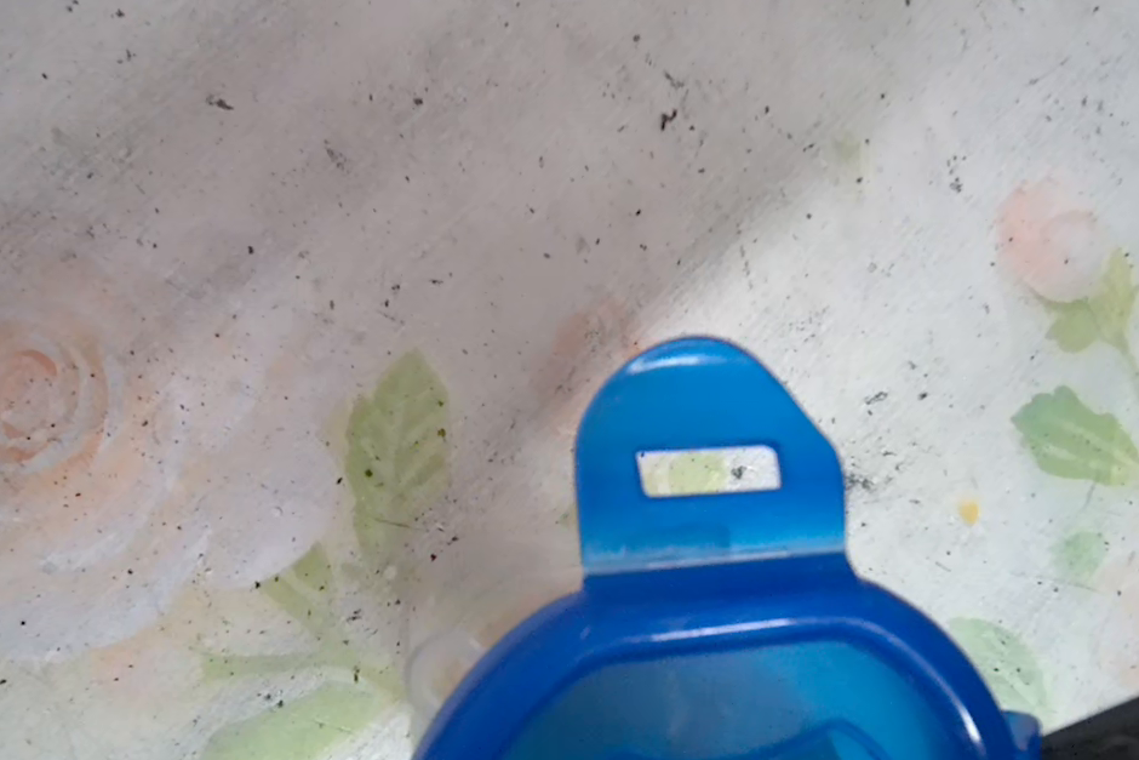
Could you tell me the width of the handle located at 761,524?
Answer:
~3.1 cm
